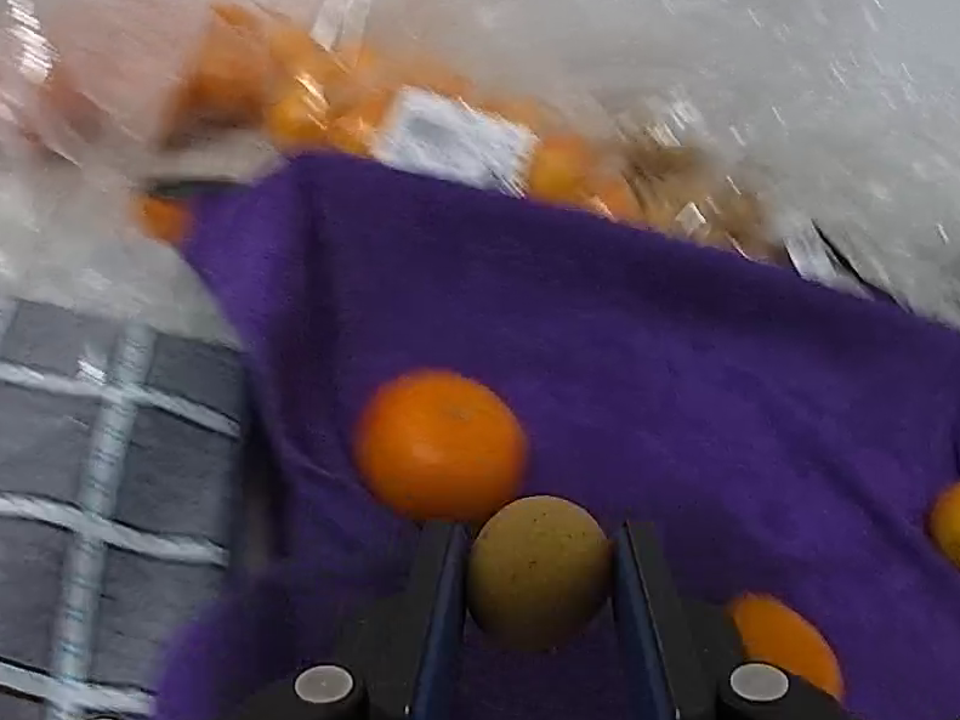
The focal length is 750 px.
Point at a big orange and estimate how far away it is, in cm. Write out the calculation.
Pixel: (439, 444)
Endpoints: (353, 444), (527, 448)
Size in the image = sqrt((527 - 353)^2 + (448 - 444)^2) = 174 px
Physical size ≈ 4.3 cm
Depth = focal length * physical size / size in the image = 750 * 4.3 / 174 = 18.5 cm
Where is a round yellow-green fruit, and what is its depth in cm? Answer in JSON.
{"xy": [541, 583], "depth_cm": 10.7}
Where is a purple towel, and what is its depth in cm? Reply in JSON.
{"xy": [670, 360], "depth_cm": 27.6}
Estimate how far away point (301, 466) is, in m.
0.161
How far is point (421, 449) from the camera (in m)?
0.170
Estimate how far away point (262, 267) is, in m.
0.180
